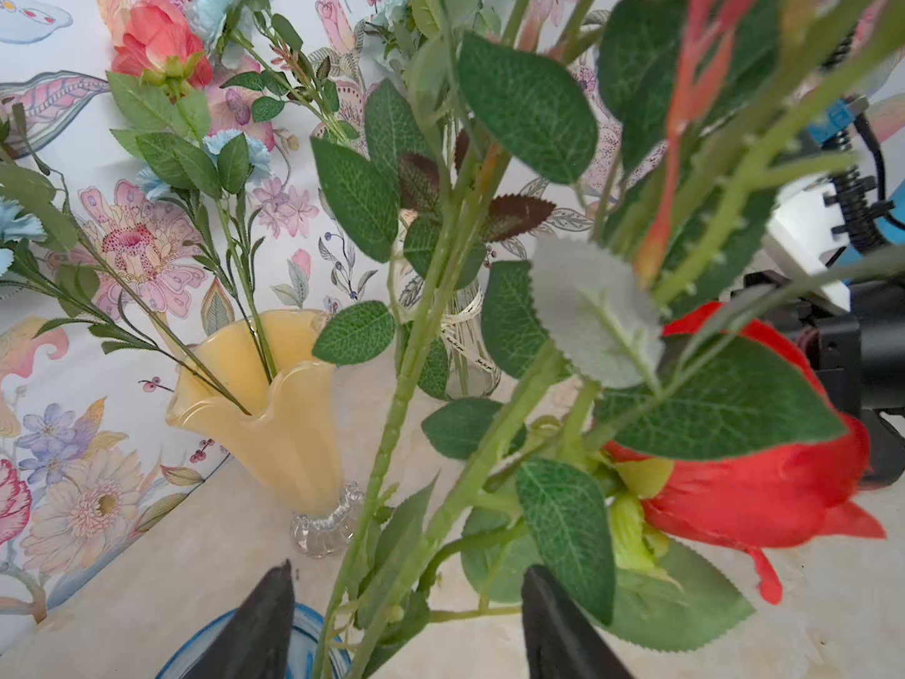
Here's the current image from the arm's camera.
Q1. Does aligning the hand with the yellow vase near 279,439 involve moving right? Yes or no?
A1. no

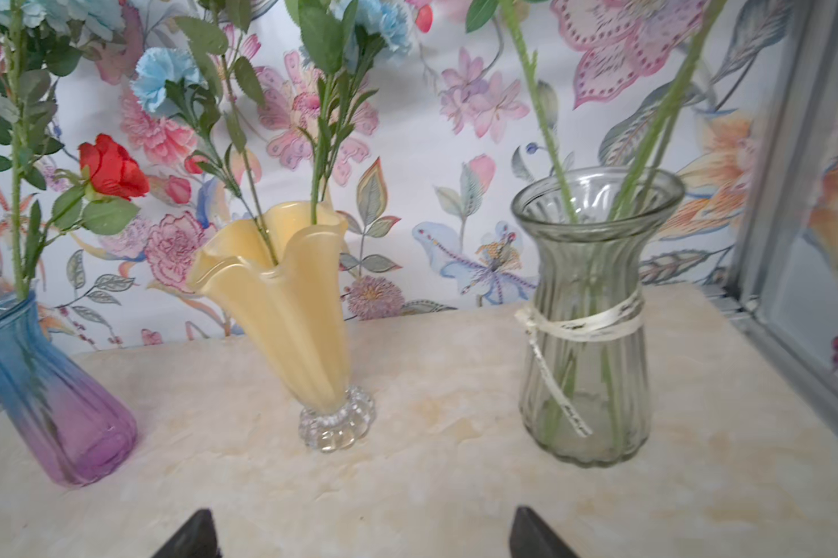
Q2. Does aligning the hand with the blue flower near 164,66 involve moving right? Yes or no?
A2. no

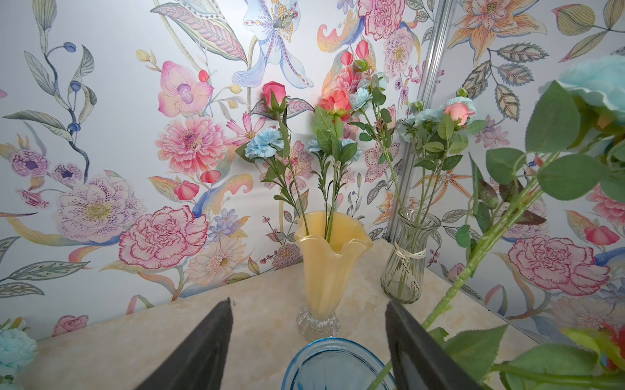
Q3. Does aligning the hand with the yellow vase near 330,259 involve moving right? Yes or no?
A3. yes

